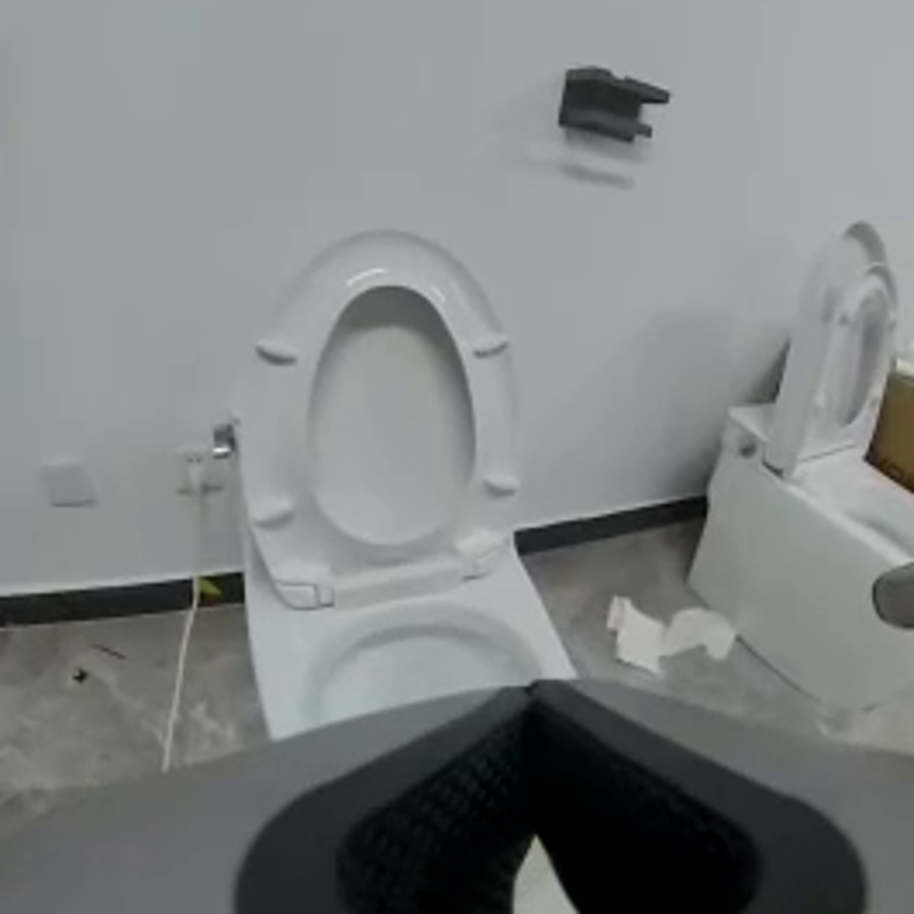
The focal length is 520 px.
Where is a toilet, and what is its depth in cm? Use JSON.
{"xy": [374, 567], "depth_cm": 63.9}
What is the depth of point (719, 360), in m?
1.283
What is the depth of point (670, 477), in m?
1.427
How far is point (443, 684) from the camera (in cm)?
71.3
